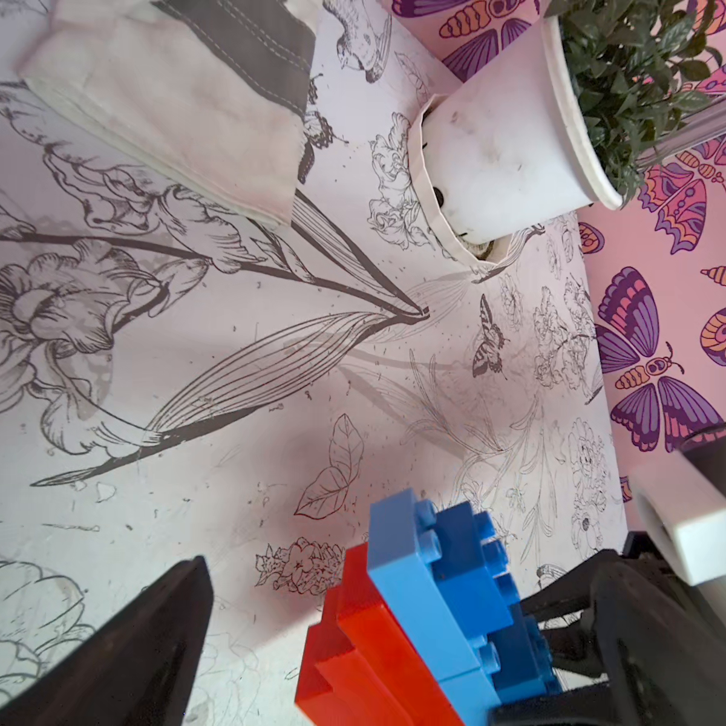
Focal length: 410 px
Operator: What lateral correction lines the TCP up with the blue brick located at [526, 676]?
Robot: Estimate: 5.1 cm right.
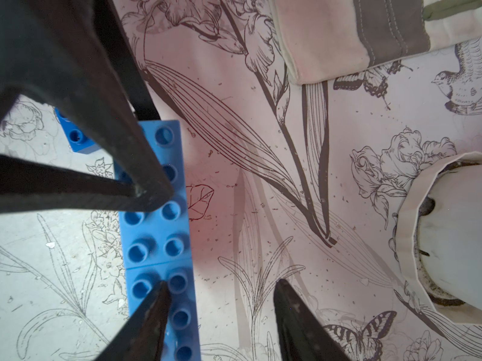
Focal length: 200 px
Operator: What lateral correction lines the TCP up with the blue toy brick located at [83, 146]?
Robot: Estimate: 10.0 cm left.
